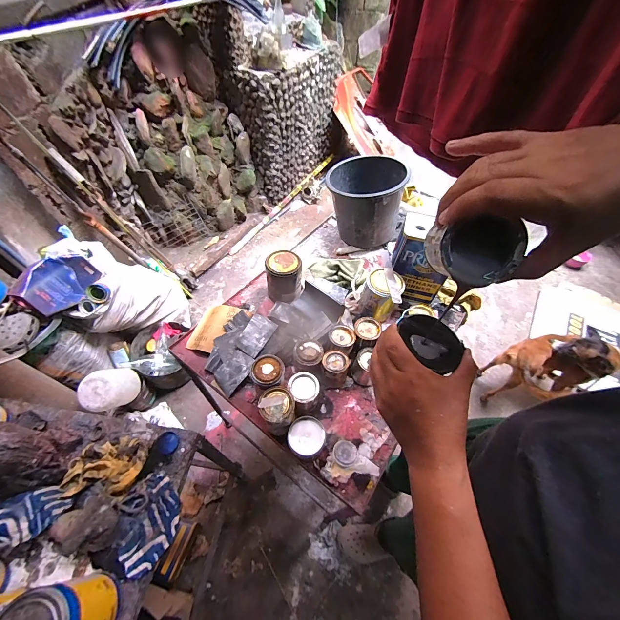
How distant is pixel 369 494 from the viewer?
1.943 feet

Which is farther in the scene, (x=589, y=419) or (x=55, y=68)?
(x=55, y=68)

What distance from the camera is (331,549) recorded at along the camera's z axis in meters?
1.069

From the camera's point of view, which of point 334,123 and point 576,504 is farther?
point 334,123

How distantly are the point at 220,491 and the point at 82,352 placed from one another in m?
0.815

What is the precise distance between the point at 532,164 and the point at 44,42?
76.93 inches

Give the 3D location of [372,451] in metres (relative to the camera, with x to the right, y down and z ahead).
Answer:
(0.142, 0.320, 0.638)

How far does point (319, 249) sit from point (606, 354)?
115.7cm

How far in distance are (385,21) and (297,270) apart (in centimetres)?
52.0

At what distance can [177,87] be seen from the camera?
1.694 m

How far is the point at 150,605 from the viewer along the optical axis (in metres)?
0.841

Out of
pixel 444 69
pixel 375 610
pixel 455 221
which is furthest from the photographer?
pixel 375 610

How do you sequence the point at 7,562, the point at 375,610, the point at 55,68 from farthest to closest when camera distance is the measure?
the point at 55,68 > the point at 375,610 > the point at 7,562

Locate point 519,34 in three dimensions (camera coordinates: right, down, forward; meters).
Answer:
(0.203, -0.267, 0.273)

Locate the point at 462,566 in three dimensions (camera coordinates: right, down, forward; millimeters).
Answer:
(131, 221, 242)

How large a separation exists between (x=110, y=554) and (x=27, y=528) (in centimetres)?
14.6

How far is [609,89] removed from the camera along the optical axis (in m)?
0.225

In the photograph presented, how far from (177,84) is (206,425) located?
6.417 ft

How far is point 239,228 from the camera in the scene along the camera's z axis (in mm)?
2146

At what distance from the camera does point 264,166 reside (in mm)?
2082

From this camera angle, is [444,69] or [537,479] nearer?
[537,479]

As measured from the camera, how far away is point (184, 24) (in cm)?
161.7

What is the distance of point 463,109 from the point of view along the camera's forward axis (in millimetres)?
340
